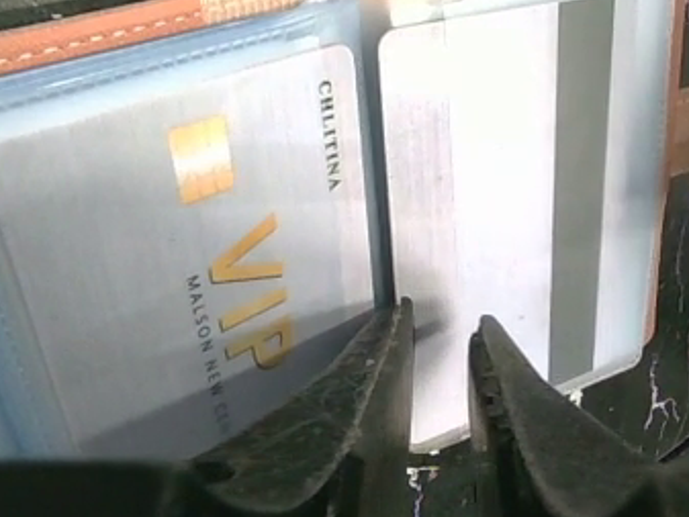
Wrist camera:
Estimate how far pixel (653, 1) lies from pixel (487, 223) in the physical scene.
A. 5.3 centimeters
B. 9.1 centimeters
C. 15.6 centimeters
A
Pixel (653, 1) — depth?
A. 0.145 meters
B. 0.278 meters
A
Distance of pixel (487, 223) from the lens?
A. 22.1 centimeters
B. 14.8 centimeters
B
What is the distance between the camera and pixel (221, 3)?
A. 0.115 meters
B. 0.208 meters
A
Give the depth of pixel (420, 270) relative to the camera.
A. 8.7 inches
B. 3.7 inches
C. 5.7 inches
C
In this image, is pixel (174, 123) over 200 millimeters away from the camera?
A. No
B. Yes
A
